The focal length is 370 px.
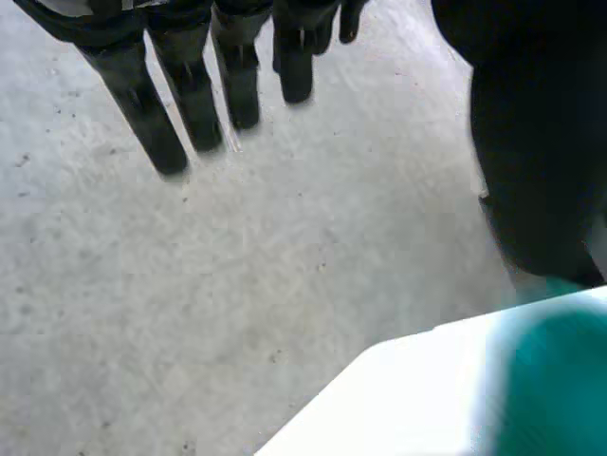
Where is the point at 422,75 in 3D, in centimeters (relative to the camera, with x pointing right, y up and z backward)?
(54.0, 71.2, -169.5)

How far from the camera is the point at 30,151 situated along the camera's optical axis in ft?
1.87

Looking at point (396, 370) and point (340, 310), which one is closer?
point (396, 370)

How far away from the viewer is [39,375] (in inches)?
18.70

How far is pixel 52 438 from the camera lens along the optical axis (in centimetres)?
46.1

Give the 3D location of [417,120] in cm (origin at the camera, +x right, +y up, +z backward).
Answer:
(45.0, 44.1, -147.4)

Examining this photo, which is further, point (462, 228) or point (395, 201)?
point (462, 228)

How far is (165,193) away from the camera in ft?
2.24

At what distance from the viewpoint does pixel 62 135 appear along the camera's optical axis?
24.00 inches

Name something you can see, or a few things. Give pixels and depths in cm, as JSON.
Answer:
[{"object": "green cloth", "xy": [560, 380], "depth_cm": 37.3}]

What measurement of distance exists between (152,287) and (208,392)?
192mm

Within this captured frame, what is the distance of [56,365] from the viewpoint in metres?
0.49

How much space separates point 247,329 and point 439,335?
0.35m

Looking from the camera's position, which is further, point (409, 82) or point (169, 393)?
point (409, 82)

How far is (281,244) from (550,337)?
50.7 cm

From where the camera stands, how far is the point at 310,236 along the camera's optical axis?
34.18 inches

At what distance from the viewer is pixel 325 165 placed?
39.56 inches

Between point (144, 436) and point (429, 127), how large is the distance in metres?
1.43
